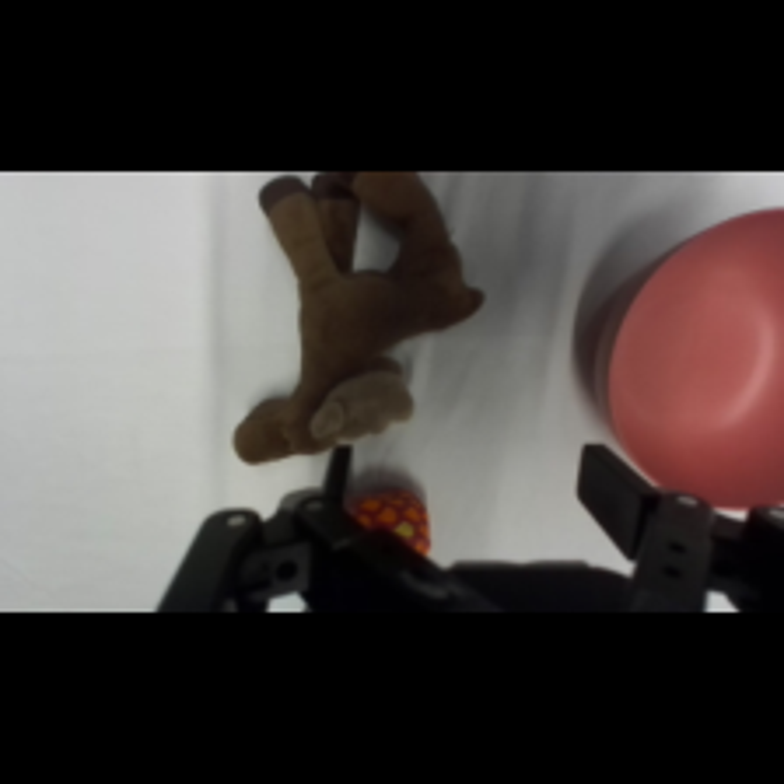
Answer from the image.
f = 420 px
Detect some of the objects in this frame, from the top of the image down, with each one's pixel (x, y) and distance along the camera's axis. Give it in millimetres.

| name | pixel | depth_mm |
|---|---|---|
| red bowl | [698, 355] | 295 |
| brown moose plush toy | [348, 390] | 250 |
| red patterned ball | [400, 512] | 303 |

